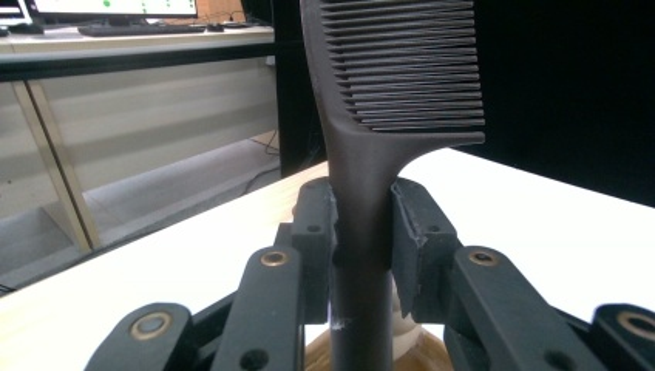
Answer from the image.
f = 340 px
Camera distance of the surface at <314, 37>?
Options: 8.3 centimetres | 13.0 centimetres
8.3 centimetres
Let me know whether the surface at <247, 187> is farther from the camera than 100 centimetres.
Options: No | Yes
Yes
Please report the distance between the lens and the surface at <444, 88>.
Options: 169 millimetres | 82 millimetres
82 millimetres
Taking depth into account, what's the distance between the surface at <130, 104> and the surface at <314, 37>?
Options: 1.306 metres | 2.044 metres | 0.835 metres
1.306 metres
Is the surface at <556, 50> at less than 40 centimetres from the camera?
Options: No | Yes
No
